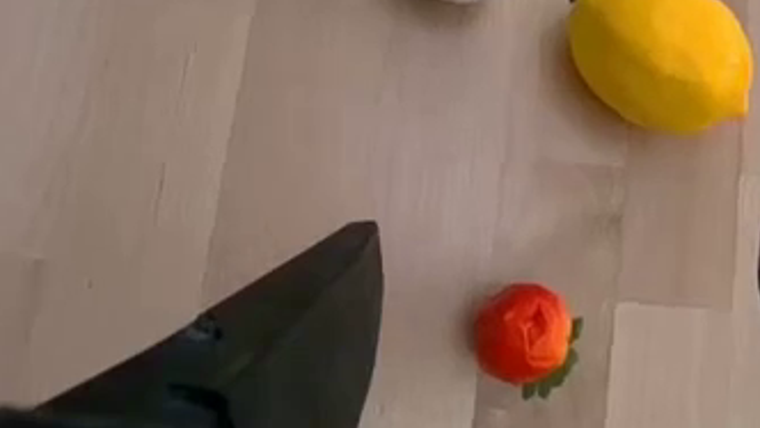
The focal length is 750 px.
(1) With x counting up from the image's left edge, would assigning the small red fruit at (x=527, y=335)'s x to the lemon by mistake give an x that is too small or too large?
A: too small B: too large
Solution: A
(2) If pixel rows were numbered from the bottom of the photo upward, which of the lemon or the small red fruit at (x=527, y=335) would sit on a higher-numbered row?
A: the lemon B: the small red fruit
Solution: A
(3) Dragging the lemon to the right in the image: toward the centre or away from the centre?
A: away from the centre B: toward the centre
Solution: A
